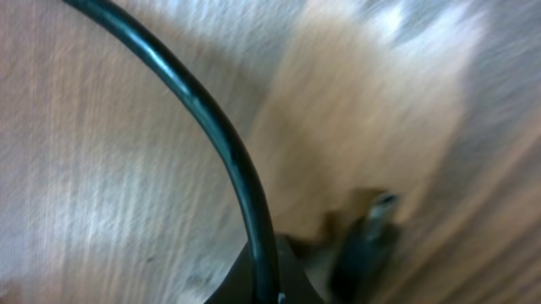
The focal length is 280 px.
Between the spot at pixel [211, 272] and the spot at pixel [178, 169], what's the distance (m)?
0.044 m.

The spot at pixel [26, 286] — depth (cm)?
13.0 cm.

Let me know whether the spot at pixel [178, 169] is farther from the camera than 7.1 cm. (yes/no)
Yes.

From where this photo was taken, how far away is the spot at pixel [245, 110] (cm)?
8.6 cm.

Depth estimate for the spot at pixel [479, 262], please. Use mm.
88 mm.

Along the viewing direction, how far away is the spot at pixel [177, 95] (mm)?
70 mm.

